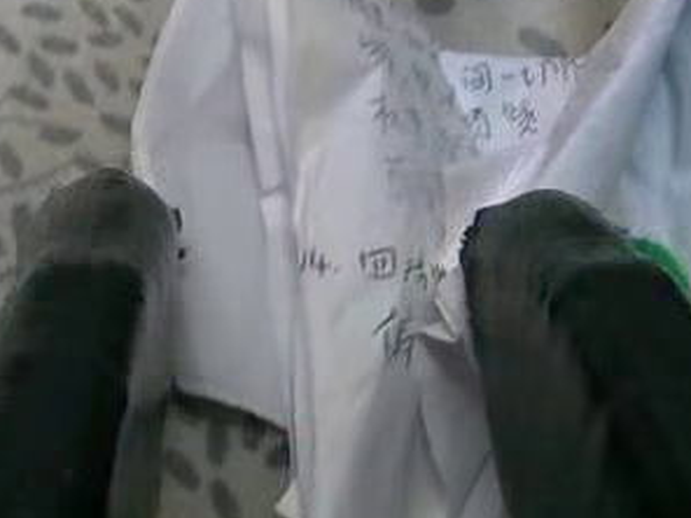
### Tell me the distance from the viewpoint to the surface at <243, 241>.
A) 5.3 centimeters
B) 11.5 centimeters
B)

### Which is the closer of the two, the surface at <194, 311> or the surface at <505, 143>?
A) the surface at <505, 143>
B) the surface at <194, 311>
B)

### Does the surface at <671, 341> lie beyond 9 centimeters of the camera?
A) Yes
B) No
B)

### Less than 7 centimeters from the camera: is that where the surface at <87, 171> is?
A) No
B) Yes
A)

